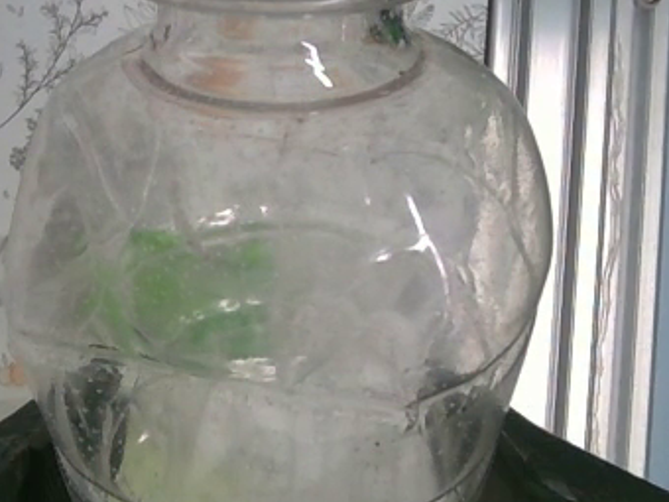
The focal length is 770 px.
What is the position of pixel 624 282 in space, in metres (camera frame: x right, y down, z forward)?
(0.142, 0.016, 0.391)

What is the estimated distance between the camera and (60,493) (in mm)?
105

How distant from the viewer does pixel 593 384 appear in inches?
15.16

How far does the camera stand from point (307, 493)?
7.5 cm

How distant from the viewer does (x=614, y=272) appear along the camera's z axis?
0.39m

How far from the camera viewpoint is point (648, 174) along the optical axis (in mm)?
397

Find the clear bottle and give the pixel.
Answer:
(276, 319)

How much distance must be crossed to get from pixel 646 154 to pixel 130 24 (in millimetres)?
267

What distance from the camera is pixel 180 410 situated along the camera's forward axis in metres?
0.07

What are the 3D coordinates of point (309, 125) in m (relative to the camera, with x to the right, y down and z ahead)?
(-0.002, -0.012, 0.074)

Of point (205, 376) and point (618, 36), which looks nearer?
point (205, 376)

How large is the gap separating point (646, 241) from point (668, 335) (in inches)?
1.87

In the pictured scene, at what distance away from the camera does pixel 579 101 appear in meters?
0.40

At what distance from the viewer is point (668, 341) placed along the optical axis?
0.39m

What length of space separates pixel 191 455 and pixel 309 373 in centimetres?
1.4

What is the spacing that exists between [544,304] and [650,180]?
82 millimetres
